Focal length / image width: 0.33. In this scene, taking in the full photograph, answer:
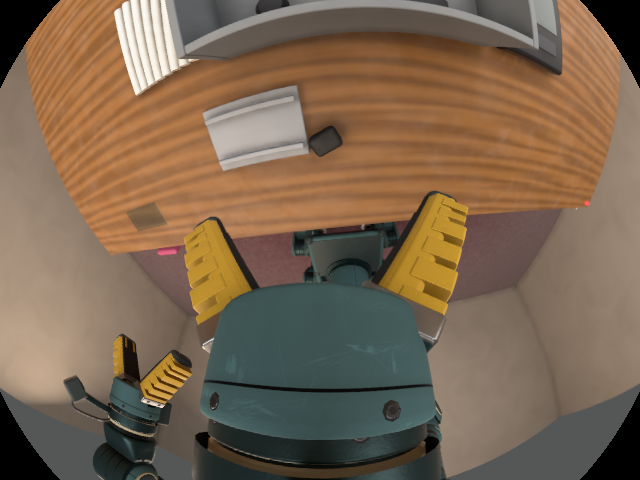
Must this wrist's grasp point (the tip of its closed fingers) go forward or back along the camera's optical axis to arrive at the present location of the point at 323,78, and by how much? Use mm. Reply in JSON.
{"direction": "forward", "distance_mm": 97}

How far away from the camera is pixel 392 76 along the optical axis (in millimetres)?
207

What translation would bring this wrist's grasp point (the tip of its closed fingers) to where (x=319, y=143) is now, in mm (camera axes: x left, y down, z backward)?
(1, -115, -138)

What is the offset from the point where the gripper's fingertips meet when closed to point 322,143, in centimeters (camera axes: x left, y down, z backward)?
(-0.2, -11.5, -13.8)

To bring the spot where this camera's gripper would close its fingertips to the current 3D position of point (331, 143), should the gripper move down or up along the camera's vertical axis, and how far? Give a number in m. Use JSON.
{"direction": "up", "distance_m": 0.115}

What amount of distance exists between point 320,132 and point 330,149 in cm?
2.6

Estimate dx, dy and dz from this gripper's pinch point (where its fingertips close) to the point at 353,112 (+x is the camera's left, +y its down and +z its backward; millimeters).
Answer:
(-44, -160, -128)

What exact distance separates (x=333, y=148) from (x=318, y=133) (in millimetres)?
28

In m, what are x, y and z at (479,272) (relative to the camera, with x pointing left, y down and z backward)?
(-1.608, 0.328, -1.716)

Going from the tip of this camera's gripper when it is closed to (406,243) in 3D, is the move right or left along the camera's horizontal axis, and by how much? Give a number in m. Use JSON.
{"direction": "right", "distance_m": 0.032}

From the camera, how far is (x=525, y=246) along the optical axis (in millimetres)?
1464

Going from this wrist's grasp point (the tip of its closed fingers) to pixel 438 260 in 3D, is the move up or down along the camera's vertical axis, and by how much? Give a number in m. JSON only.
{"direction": "down", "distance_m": 0.016}

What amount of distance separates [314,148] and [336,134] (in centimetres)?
3.4

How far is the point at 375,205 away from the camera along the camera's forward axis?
34.8 cm

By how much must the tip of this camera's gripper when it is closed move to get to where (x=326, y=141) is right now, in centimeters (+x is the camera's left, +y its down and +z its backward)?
(-0.8, -11.7, -13.6)

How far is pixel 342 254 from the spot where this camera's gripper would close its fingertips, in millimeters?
702

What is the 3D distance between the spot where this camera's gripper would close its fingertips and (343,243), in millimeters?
660

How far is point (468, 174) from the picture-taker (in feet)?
0.964

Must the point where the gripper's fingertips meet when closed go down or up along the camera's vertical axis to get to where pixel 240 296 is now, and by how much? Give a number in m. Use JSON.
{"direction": "down", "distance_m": 0.024}

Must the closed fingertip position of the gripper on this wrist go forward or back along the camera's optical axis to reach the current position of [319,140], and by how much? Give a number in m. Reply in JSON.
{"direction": "forward", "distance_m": 0.135}
